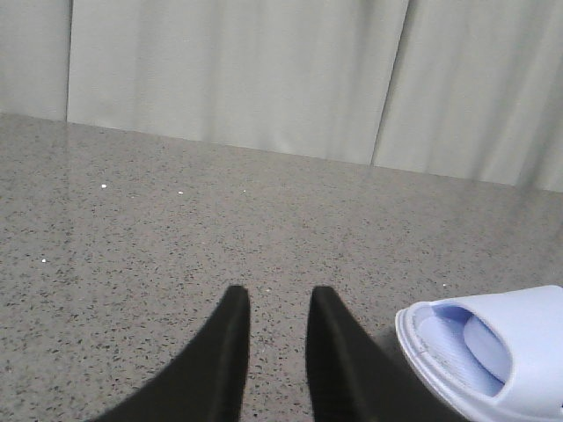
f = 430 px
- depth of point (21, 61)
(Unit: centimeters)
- Approximately 51.7 cm.
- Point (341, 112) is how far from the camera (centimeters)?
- Approximately 62.0 cm.
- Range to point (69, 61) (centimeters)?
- Approximately 52.3 cm.
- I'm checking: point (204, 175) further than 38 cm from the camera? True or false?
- True.
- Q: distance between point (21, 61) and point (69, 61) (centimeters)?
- Approximately 5.5 cm.
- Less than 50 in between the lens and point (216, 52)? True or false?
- True.
